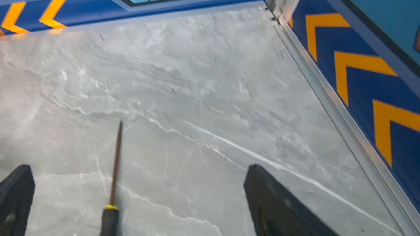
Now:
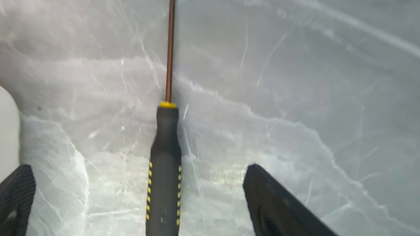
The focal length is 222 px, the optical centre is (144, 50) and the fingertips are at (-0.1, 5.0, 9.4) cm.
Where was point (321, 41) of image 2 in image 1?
[213, 156]
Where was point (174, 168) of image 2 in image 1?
out of view
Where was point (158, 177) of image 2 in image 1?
out of view
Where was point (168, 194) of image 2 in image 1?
out of view
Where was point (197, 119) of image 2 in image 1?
[133, 222]
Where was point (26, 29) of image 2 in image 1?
[12, 151]
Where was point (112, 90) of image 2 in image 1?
[70, 200]
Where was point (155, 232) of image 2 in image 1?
out of view
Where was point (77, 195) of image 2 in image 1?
out of view
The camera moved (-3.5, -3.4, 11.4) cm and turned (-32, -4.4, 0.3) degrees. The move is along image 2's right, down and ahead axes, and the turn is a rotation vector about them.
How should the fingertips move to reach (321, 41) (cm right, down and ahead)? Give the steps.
Same point in image 1: (213, 156)
Lens distortion: small
With the camera's turn undone = (213, 156) rotated by (32, 4.4, -0.3) degrees = (225, 25)
Disparity in x = 225 - 321 = -96 px
Pixels from centre = 225 - 144 = 81 px
Depth = (focal length * move right - pixels from centre * move ahead) / disparity = (222 * (-3.5) - 81 * 11.4) / (-96) = (-777 - 923.4) / (-96) = -1700.4 / (-96) = 17.7 cm
Right of the camera = (x - centre x) * depth / focal length = (321 - 144) * 17.7 / 222 = 14.1 cm
Down from the camera = (y - centre y) * depth / focal length = (41 - 50) * 17.7 / 222 = -0.7 cm
From the fingertips = (right, down, depth) - fingertips = (14.1, -0.7, 17.7) - (-0.1, 5.0, 9.4) = (14.2, -5.7, 8.3) cm
Is that point where the fingertips would close? no
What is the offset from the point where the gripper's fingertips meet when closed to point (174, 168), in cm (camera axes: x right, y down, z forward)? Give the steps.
Same point in image 1: out of view, so can't triangulate
Depth ~ 16.4 cm
Right of the camera ~ 2.2 cm
Down from the camera ~ 8.2 cm
From the fingertips = (right, down, depth) - fingertips = (2.2, 8.2, 16.4) - (-0.1, 5.0, 9.4) = (2.3, 3.2, 7.0) cm
Is that point where the fingertips would close? no
